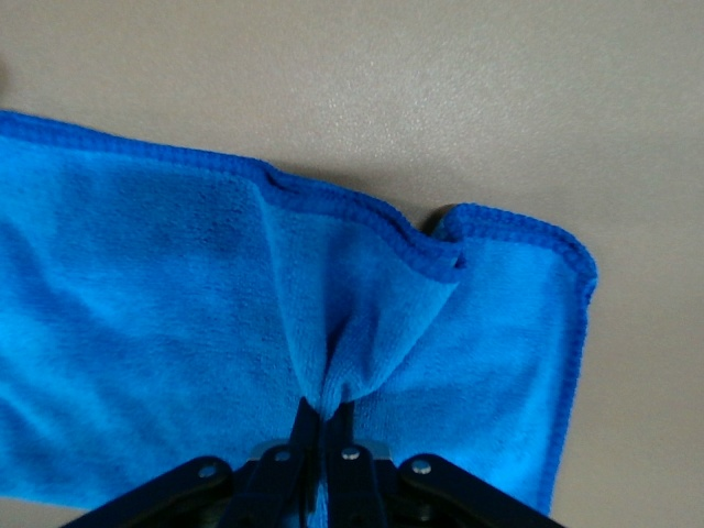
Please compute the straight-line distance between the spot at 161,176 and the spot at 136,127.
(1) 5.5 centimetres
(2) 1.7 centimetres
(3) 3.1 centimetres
(2)
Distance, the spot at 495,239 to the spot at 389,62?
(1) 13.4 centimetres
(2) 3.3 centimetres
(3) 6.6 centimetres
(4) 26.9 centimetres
(3)
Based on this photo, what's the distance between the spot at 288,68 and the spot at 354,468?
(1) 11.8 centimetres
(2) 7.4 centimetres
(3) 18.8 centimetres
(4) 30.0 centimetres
(1)
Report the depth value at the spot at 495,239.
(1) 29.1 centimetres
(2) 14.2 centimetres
(2)
